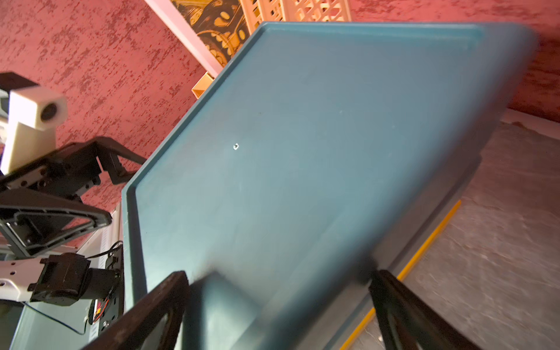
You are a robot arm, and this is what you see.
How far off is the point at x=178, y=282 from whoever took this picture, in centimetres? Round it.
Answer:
9 cm, roughly.
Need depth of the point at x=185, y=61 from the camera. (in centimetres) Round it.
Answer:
60 cm.
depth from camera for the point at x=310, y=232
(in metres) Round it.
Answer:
Around 0.08 m.
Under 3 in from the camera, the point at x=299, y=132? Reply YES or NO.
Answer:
NO
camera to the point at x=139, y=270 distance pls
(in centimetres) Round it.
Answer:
It's roughly 12 cm from the lens.
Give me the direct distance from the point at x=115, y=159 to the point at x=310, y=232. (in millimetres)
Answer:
My estimate is 314 mm.
